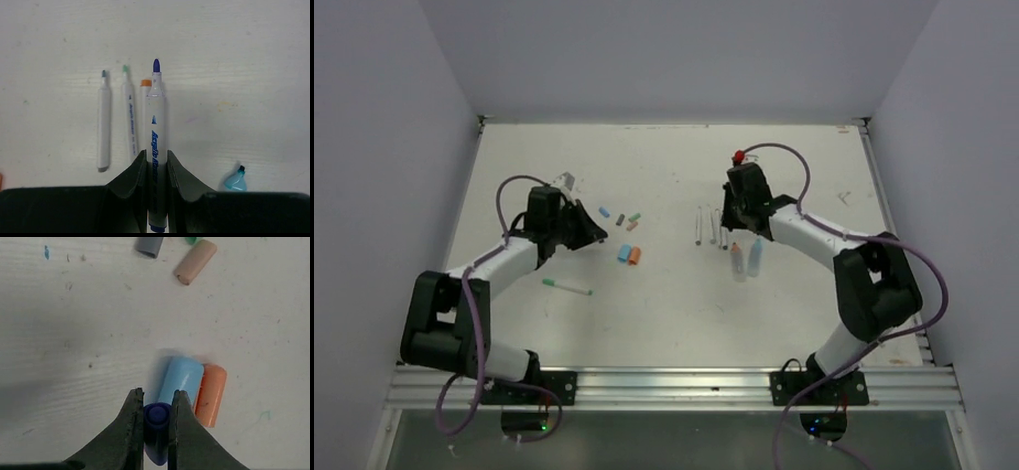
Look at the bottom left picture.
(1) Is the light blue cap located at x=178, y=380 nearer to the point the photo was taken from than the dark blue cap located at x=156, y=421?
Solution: no
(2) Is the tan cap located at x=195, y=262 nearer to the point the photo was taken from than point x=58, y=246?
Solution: no
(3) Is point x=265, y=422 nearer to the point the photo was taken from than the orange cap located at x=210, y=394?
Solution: no
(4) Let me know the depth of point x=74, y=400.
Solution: 19.1 cm
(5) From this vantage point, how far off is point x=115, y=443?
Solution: 9.0 cm
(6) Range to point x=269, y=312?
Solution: 26.1 cm
